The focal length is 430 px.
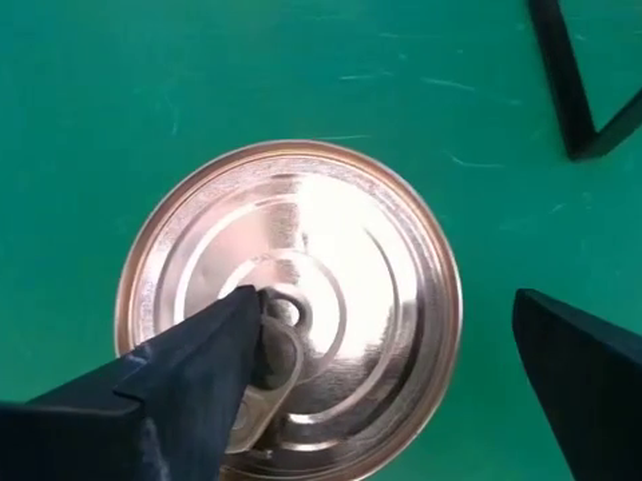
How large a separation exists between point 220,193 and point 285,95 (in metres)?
0.067

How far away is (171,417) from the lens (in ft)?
0.212

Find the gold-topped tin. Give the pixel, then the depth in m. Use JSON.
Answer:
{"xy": [289, 301], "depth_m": 0.109}

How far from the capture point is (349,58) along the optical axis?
164 millimetres

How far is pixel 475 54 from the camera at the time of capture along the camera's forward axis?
156 mm

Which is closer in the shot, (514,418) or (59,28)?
(514,418)

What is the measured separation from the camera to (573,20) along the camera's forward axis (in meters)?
0.151

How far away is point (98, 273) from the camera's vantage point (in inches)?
6.47

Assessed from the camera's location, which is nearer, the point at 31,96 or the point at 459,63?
the point at 459,63

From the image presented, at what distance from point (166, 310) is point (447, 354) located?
0.233ft

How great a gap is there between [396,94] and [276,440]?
0.396 feet

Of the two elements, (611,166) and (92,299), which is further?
(92,299)

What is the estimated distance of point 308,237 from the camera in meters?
0.111

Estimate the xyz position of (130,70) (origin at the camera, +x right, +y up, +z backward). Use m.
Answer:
(-0.076, 0.068, -0.179)

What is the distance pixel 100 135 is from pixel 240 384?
129 millimetres

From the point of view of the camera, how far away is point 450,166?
0.490ft

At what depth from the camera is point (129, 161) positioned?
0.171 metres

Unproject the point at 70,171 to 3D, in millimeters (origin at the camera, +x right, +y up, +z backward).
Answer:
(-96, 27, -174)
